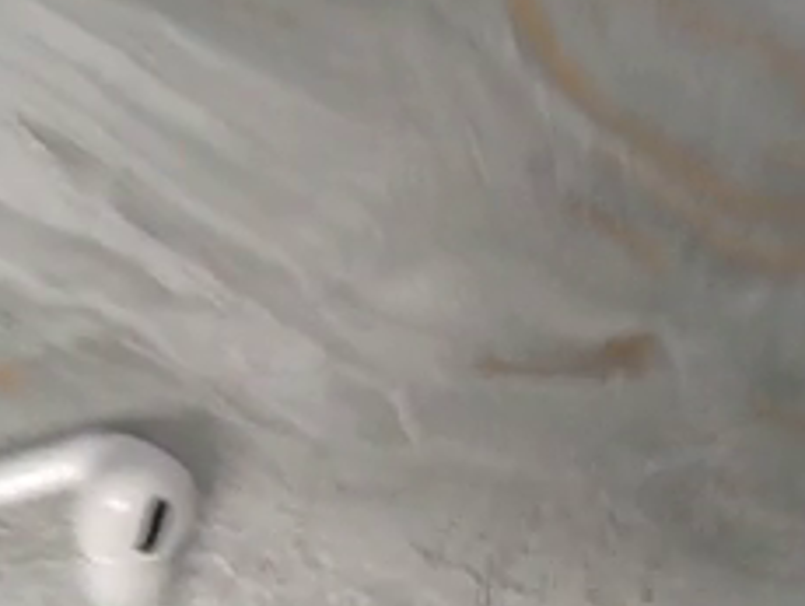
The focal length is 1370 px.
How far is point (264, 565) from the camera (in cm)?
18.1
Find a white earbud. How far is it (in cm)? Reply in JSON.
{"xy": [134, 492], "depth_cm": 17.1}
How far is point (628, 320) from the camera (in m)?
0.174
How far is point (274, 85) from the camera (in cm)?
18.3
